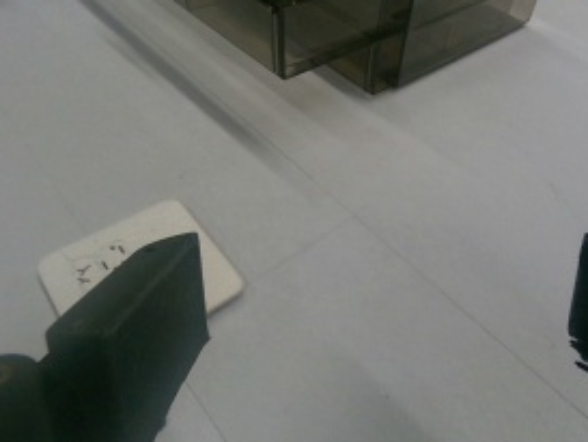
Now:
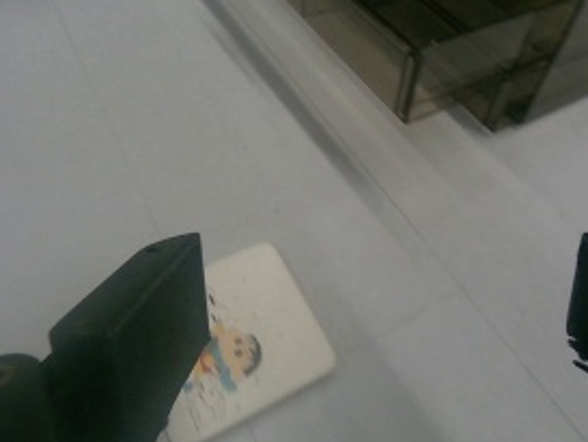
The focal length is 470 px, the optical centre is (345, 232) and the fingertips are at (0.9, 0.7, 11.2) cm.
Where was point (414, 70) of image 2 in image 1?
[280, 25]
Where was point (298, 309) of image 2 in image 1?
[205, 247]
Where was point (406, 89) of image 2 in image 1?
[277, 48]
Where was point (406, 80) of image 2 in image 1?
[275, 39]
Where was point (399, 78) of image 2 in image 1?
[271, 42]
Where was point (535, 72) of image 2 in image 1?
[397, 40]
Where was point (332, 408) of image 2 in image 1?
[245, 326]
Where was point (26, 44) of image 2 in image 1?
out of view
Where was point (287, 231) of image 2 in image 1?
[192, 191]
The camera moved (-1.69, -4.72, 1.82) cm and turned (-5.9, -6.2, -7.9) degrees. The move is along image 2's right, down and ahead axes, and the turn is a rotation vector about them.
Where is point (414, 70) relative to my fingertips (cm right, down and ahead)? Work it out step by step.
Match in image 1: (280, 25)
Lens distortion: small
With the camera's turn undone = (280, 25) rotated by (5.9, 6.2, 7.9) degrees = (363, -38)
Shift in y = -38 - 70 = -108 px
Pixels from centre = -38 - 232 = -270 px
Depth = (focal length * move down - pixels from centre * move ahead) / shift = (470 * (-4.72) - (-270) * 1.82) / (-108) = (-2218.4 - (-491.4)) / (-108) = -1727 / (-108) = 16.0 cm
Right of the camera = (x - centre x) * depth / focal length = (414 - 345) * 16.0 / 470 = 2.3 cm
Down from the camera = (y - centre y) * depth / focal length = (70 - 232) * 16.0 / 470 = -5.5 cm
Offset = (right, down, depth) - fingertips = (2.3, -5.5, 16.0) - (0.9, 0.7, 11.2) = (1.4, -6.2, 4.8) cm
Between the fingers? no
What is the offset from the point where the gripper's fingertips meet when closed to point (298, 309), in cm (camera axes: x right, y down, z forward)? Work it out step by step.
Match in image 1: (205, 247)
Lens distortion: small
With the camera's turn undone = (205, 247) rotated by (5.9, 6.2, 7.9) degrees = (261, 183)
Shift in y = 183 - 309 = -126 px
Pixels from centre = 183 - 232 = -49 px
Depth = (focal length * move down - pixels from centre * move ahead) / shift = (470 * (-4.72) - (-49) * 1.82) / (-126) = (-2218.4 - (-89.18)) / (-126) = -2129.22 / (-126) = 16.9 cm
Right of the camera = (x - centre x) * depth / focal length = (298 - 345) * 16.9 / 470 = -1.7 cm
Down from the camera = (y - centre y) * depth / focal length = (309 - 232) * 16.9 / 470 = 2.8 cm
Offset = (right, down, depth) - fingertips = (-1.7, 2.8, 16.9) - (0.9, 0.7, 11.2) = (-2.6, 2.1, 5.7) cm
Between the fingers? no
